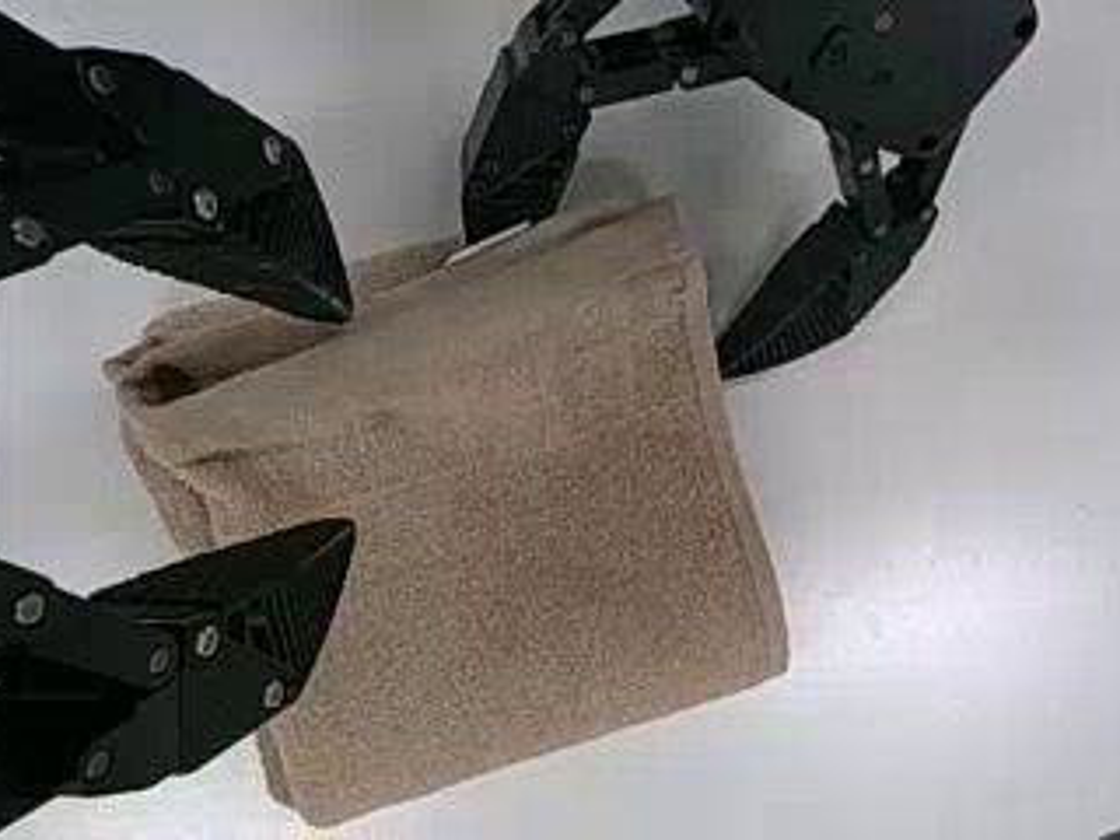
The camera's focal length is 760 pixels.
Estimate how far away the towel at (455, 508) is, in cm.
25.9
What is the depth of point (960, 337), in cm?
33.3
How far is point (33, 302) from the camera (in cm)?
25.0
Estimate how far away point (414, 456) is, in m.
0.25
